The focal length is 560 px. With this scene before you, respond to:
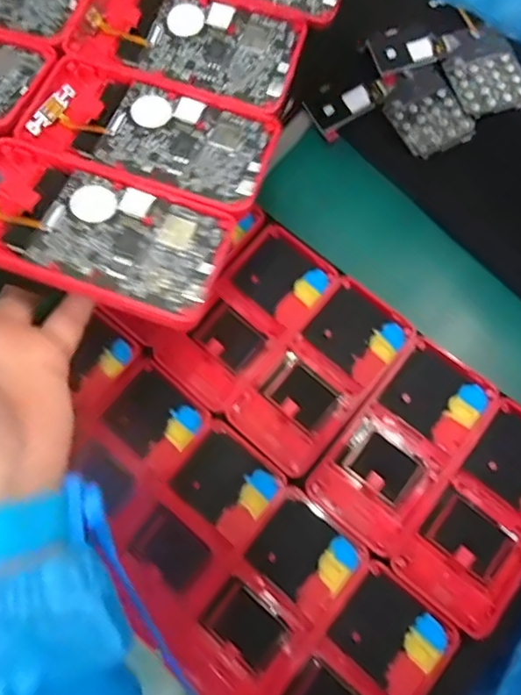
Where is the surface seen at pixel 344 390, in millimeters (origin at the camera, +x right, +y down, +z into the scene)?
(53, 26, 359)

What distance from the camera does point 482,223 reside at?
0.396 metres

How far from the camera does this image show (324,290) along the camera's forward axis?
368mm

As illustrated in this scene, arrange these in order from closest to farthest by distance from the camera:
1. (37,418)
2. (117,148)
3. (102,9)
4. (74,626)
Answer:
(74,626)
(37,418)
(117,148)
(102,9)

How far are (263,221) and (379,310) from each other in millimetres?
99

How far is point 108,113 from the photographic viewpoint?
0.278m

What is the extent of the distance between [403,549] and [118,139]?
271 millimetres

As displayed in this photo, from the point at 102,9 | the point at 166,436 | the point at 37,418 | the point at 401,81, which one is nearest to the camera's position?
the point at 37,418

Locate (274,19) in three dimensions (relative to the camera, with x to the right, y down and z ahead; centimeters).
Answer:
(0.7, -17.9, 29.3)

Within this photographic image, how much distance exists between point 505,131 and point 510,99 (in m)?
0.025

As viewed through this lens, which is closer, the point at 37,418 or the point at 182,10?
the point at 37,418

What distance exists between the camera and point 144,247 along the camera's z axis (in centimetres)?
25.6

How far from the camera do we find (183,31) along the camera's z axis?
0.295 m

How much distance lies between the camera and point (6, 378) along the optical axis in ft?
0.809

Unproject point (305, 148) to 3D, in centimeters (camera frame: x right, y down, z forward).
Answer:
(4.1, -17.9, 49.0)

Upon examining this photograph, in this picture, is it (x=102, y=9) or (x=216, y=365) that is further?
(x=216, y=365)

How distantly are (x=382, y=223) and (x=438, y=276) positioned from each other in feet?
0.238

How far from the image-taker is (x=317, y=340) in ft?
1.195

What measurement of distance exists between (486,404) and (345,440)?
89 millimetres

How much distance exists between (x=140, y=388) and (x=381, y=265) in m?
0.269

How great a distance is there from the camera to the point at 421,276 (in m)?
0.521

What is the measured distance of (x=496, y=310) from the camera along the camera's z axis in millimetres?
510

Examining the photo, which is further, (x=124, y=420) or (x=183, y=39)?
(x=124, y=420)
